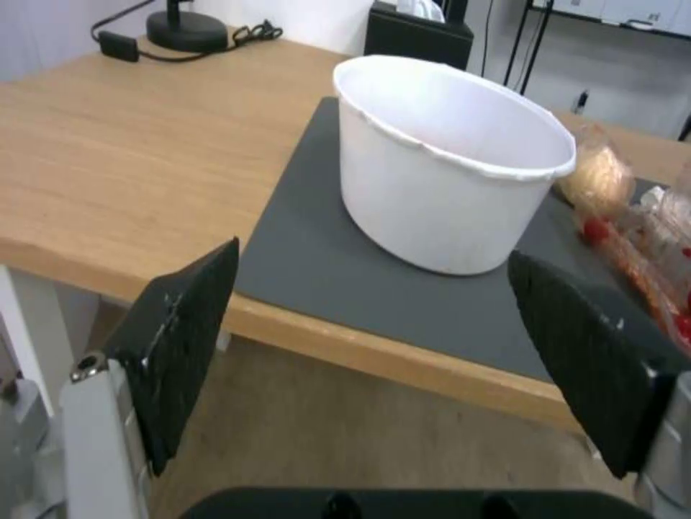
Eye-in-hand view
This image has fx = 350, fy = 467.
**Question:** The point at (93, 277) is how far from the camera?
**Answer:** 27.8 centimeters

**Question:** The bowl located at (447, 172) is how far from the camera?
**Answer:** 26.1 centimeters

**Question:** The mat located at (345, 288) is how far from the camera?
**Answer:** 29.4 centimeters

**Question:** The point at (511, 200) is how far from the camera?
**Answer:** 27.7 centimeters

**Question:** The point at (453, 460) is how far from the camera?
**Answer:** 104.6 centimeters

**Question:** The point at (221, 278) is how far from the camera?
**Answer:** 11.2 centimeters

